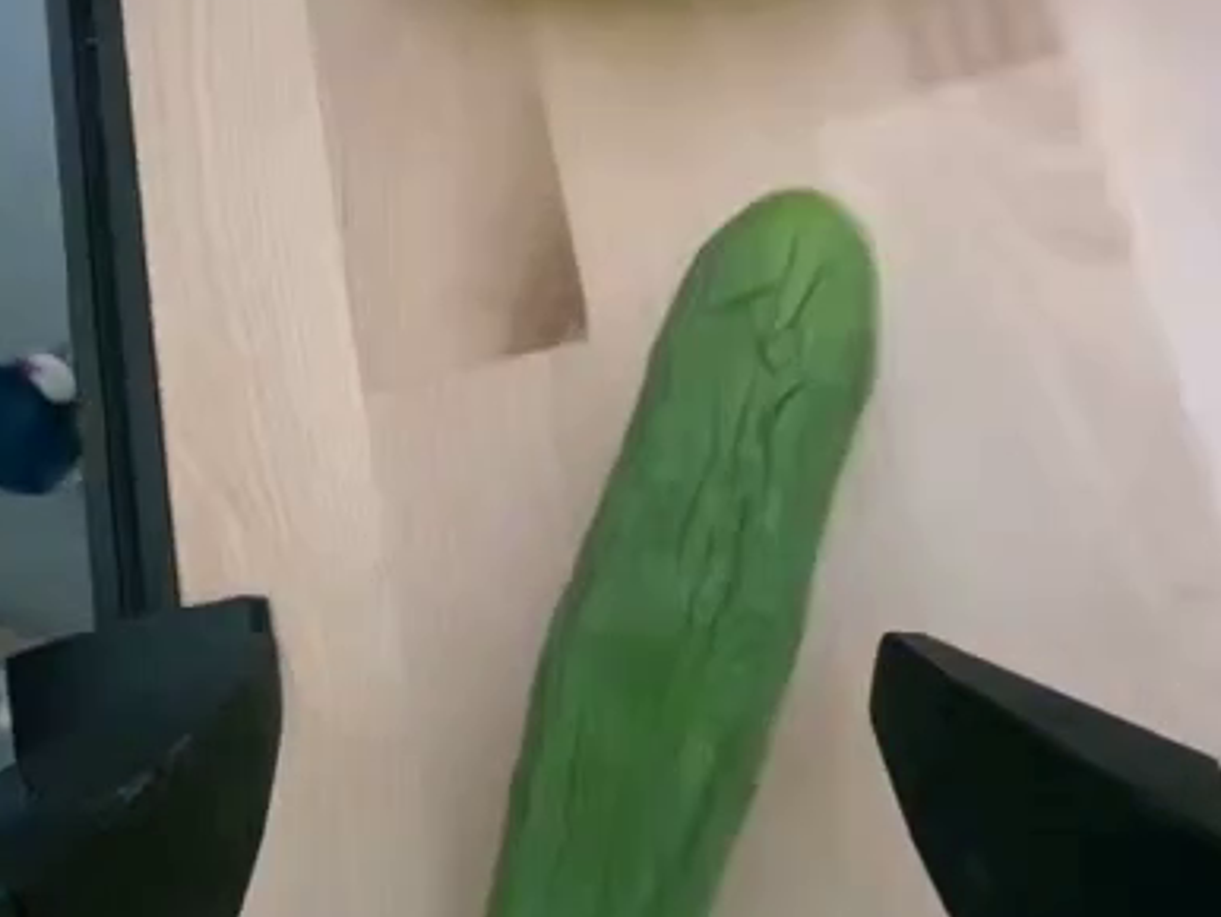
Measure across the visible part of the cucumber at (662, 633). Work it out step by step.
Real span ≈ 3.6 cm
Endpoints: (560, 602), (790, 673)
Span in pixels = √((790 - 560)² + (673 - 602)²) = 241 px
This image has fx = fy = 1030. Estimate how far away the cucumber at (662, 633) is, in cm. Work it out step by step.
Depth = focal length × real span / span in pixels = 1030 × 3.6 / 241 = 15.4 cm
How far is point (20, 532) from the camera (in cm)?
119.9
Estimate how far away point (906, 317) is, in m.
0.182
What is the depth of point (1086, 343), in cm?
17.4
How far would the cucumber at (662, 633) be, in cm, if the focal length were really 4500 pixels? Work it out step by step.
Depth = focal length × real span / span in pixels = 4500 × 3.6 / 241 = 67.2 cm
